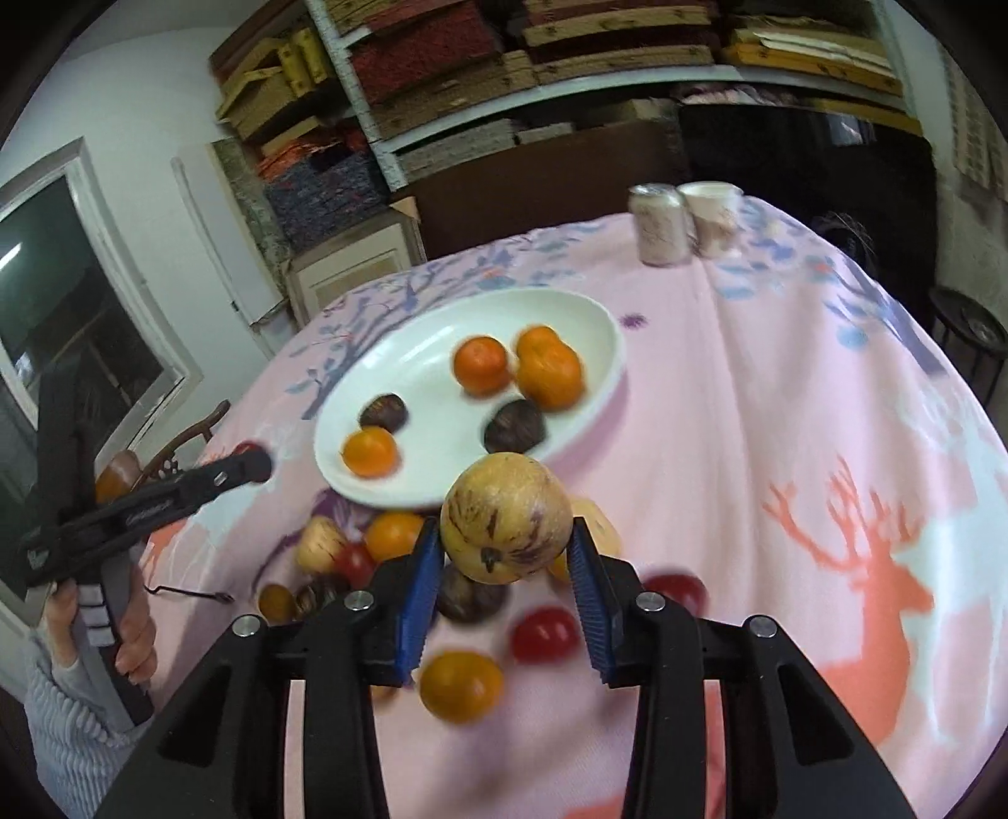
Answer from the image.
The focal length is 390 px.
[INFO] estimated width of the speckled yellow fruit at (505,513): 3.8 cm.
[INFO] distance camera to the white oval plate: 28.5 cm.
